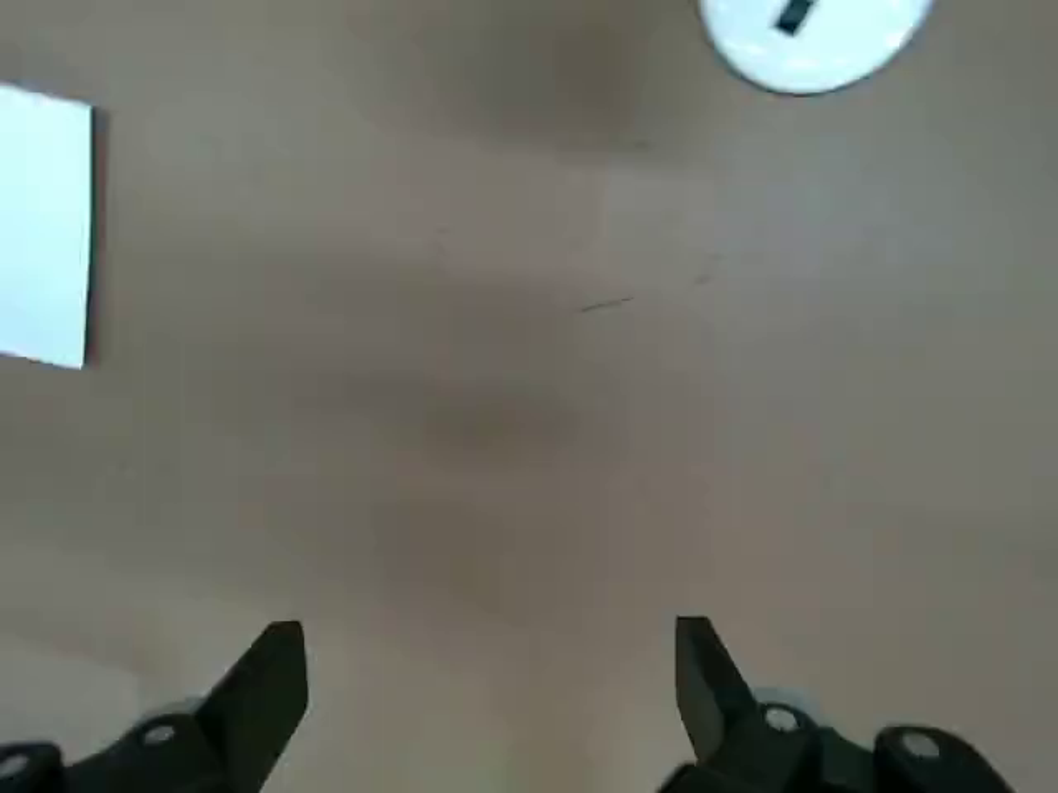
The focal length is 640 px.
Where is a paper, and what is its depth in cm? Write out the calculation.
Pixel: (45, 223)
Edges: (46, 96), (46, 360)
Size in pixels = 360 - 96 = 264 px
Physical size ≈ 21.5 cm
Distance = focal length · physical size / size in pixels = 640 · 21.5 / 264 = 52.1 cm
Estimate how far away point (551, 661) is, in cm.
54.0
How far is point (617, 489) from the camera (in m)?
0.499
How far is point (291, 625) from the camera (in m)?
0.135
